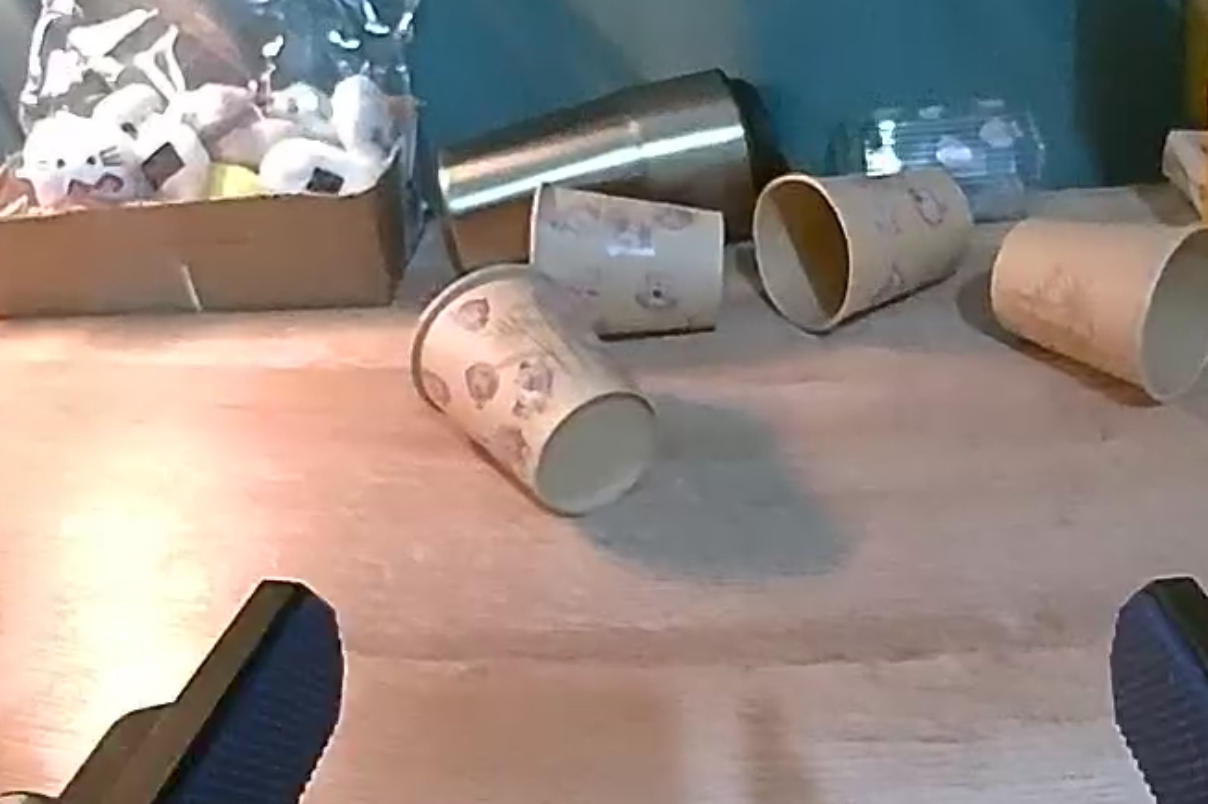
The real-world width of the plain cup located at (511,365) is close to 59mm.
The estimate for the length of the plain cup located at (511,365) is 102mm.
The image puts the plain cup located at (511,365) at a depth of 396mm.
